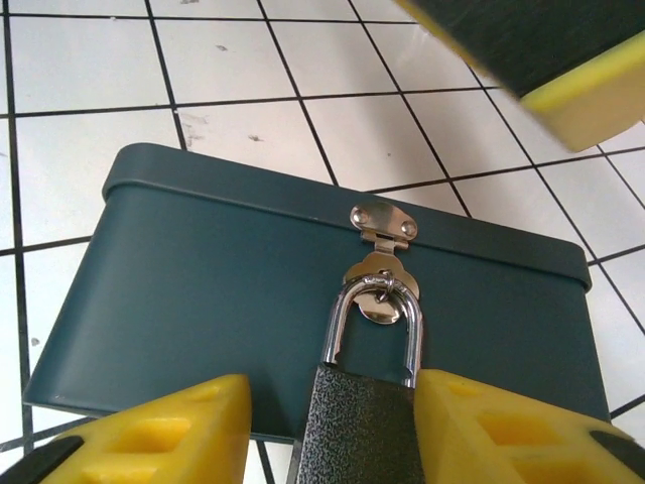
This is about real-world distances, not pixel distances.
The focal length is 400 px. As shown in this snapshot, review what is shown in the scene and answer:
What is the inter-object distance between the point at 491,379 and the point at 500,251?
0.044m

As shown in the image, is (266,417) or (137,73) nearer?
(266,417)

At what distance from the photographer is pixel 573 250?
0.146 metres

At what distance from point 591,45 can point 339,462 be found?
0.089 metres

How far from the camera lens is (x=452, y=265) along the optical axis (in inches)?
5.22

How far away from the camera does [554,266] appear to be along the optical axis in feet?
0.461

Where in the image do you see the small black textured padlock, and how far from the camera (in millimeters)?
[358, 429], 87 millimeters

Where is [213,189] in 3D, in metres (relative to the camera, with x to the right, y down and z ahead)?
(-0.033, -0.017, 0.122)

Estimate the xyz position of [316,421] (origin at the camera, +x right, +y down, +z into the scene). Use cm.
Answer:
(-0.1, 3.8, 8.6)

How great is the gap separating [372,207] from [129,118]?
0.224 m

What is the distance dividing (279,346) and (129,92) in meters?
0.261

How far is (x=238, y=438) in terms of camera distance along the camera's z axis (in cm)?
8.1

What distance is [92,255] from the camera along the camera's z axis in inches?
4.29

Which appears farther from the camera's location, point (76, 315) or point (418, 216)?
point (418, 216)

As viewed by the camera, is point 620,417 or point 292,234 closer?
point 292,234

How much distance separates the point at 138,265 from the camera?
10.9cm

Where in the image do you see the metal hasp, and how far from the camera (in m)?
[383,224], 0.129 m

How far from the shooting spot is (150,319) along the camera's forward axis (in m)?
0.104

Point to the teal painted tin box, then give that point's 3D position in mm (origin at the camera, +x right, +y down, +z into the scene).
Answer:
(222, 262), at (-29, 5, 114)

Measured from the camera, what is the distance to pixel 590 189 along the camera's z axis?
371 millimetres
